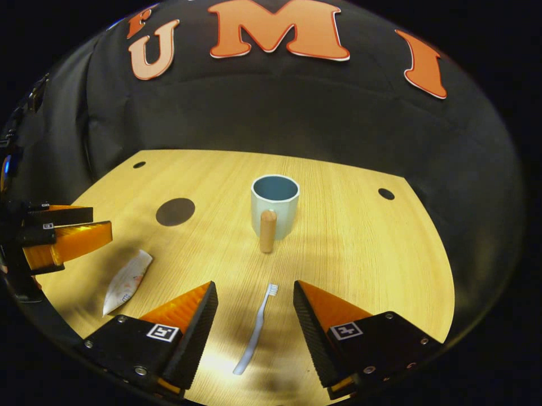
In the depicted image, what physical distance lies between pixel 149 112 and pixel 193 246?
677 mm

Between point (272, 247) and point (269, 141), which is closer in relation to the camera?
point (272, 247)

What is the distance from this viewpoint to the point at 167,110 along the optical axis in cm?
51.7

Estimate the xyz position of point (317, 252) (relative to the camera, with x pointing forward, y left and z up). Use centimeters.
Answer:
(29.1, -8.0, -9.4)

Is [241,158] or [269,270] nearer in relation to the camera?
[269,270]

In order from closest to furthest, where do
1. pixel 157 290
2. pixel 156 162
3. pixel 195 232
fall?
pixel 157 290 < pixel 195 232 < pixel 156 162

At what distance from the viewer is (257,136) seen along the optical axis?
55.8 cm

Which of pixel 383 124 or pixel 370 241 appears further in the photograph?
pixel 383 124

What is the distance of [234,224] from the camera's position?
1.081ft

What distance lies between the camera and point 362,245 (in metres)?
0.302

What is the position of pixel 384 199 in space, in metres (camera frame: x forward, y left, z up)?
(0.420, -0.308, 0.012)

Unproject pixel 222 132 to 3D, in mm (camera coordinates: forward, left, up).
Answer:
(567, 161, 281)

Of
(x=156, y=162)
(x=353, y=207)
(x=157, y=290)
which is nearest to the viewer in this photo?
(x=157, y=290)

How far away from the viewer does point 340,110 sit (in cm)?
42.2

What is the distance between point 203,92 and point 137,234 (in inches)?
20.32

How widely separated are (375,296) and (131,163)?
86.3cm

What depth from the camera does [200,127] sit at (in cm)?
56.4

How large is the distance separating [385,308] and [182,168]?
2.091ft

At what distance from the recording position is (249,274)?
251 millimetres

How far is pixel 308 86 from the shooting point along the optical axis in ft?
1.271

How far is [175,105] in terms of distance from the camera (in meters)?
0.500

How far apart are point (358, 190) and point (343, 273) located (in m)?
0.279

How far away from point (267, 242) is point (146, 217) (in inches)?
10.76
